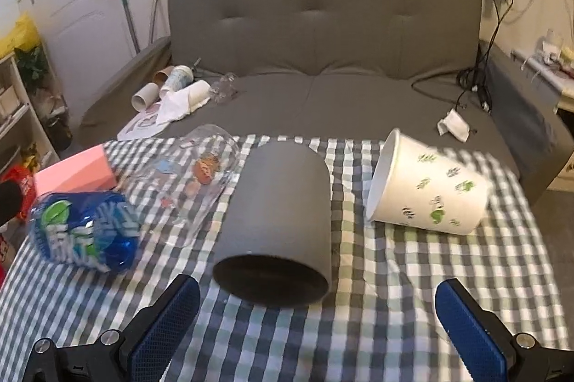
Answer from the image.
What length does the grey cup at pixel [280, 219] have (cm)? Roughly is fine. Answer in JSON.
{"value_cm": 11}

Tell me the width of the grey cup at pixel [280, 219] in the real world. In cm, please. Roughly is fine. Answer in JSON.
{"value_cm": 6}

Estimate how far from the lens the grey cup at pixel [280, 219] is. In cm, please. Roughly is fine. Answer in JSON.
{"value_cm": 15}

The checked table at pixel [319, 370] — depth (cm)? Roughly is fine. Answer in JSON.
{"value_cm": 15}

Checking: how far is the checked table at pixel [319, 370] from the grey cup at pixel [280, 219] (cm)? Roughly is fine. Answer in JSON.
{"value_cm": 10}

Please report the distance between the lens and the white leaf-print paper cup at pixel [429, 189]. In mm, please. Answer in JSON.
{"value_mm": 182}

